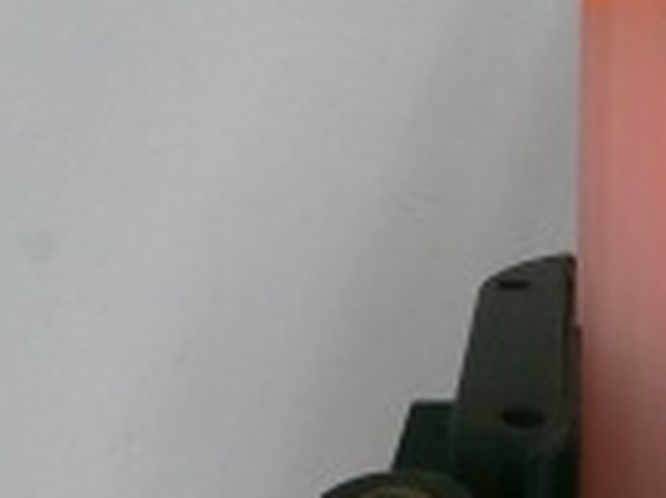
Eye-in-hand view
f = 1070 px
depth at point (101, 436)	22.9 cm.
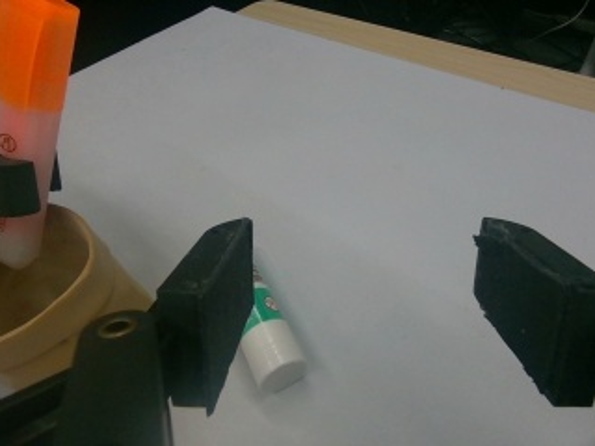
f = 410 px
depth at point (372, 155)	31.2 cm.
